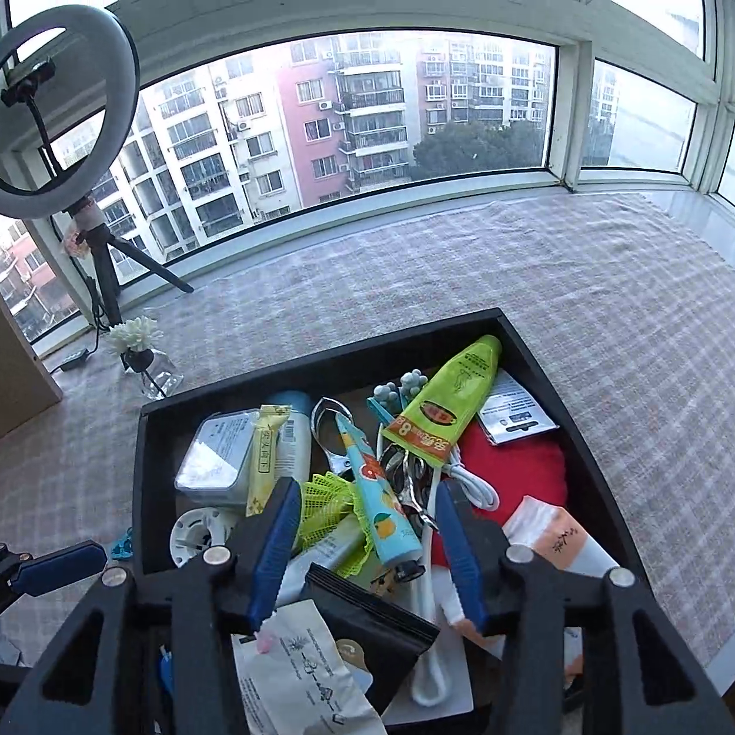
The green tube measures 0.041 metres across.
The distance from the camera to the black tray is 0.299 metres.
